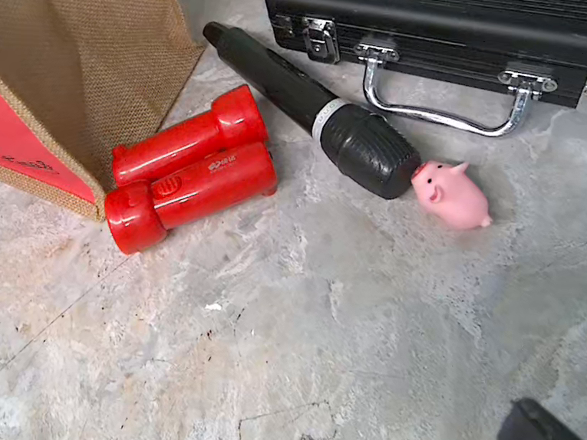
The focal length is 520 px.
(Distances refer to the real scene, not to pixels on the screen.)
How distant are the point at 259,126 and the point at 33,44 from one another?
0.17 m

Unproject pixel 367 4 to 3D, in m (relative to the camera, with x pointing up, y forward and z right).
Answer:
(0.150, 0.373, 0.053)

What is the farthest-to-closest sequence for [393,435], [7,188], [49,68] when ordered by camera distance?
[7,188], [49,68], [393,435]

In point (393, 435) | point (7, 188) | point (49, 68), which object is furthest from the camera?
point (7, 188)

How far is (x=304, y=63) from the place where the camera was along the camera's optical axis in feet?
1.45

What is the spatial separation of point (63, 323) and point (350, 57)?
0.951 feet

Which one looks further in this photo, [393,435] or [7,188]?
[7,188]

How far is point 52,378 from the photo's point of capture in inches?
13.79

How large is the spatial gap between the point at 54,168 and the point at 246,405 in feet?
0.67

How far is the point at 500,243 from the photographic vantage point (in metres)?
0.35

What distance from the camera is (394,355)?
327 millimetres

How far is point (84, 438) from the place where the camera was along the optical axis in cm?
33.0

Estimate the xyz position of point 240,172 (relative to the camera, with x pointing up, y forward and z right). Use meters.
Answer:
(0.034, 0.363, -0.039)

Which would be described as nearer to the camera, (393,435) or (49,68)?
(393,435)

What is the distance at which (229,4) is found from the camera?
1.614ft

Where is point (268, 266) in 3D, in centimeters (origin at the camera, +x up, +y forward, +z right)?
(-2.7, 36.3, -1.9)

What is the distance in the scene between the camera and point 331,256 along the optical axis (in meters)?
0.36

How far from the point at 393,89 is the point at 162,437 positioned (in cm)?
28.3

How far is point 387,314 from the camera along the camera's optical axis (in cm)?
33.8

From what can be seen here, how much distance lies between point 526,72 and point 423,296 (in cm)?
15.5

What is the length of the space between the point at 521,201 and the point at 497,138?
1.90 inches

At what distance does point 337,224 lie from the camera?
0.37m

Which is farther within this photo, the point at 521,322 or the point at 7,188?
the point at 7,188
